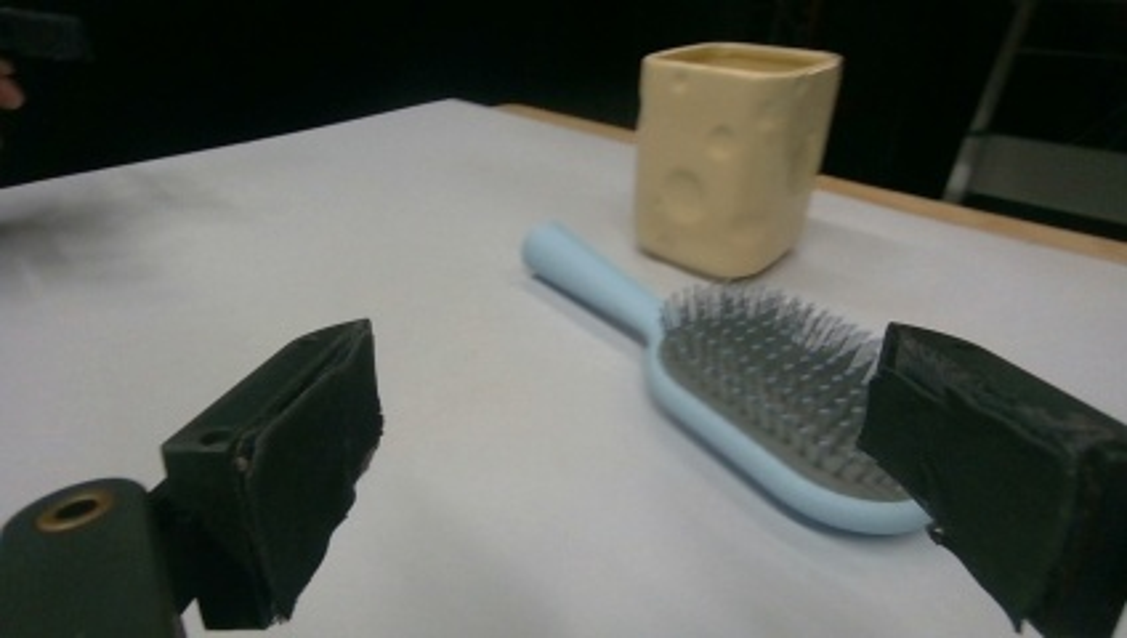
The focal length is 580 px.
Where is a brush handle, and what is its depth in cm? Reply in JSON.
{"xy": [564, 261], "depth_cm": 30.1}
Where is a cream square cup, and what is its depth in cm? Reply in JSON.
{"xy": [737, 99], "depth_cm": 26.9}
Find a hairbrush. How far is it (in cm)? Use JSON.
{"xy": [756, 362], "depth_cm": 21.6}
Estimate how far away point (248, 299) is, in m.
0.31
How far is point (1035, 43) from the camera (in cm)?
138.8
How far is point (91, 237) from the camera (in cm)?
37.9
